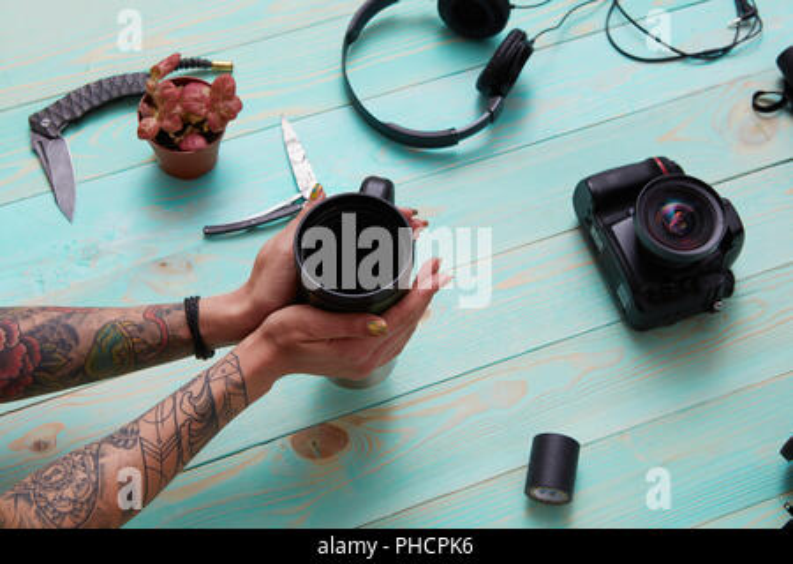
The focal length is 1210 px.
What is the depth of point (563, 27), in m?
1.19
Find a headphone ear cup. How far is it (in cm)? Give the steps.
Pixel: (504, 66)
Edge pixels: (487, 96), (524, 32)
Size in the image = √((524 - 487)² + (96 - 32)²) = 74 px
Physical size ≈ 6.8 cm
Depth = focal length × physical size / size in the image = 1210 × 6.8 / 74 = 111.2 cm
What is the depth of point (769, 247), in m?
1.11
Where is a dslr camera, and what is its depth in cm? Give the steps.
Pixel: (659, 240)
Edge pixels: (603, 173), (718, 309)
Size in the image = √((718 - 603)² + (309 - 173)²) = 178 px
Physical size ≈ 15.3 cm
Depth = focal length × physical size / size in the image = 1210 × 15.3 / 178 = 104.0 cm
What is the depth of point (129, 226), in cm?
111.1
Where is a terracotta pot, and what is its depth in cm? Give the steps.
Pixel: (185, 157)
Edge pixels: (173, 78), (189, 178)
Size in the image = √((189 - 173)² + (178 - 78)²) = 101 px
Physical size ≈ 9.2 cm
Depth = focal length × physical size / size in the image = 1210 × 9.2 / 101 = 110.2 cm
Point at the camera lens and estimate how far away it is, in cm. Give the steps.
Pixel: (679, 219)
Edge pixels: (640, 194), (718, 245)
Size in the image = √((718 - 640)² + (245 - 194)²) = 93 px
Physical size ≈ 7.9 cm
Depth = focal length × physical size / size in the image = 1210 × 7.9 / 93 = 102.8 cm
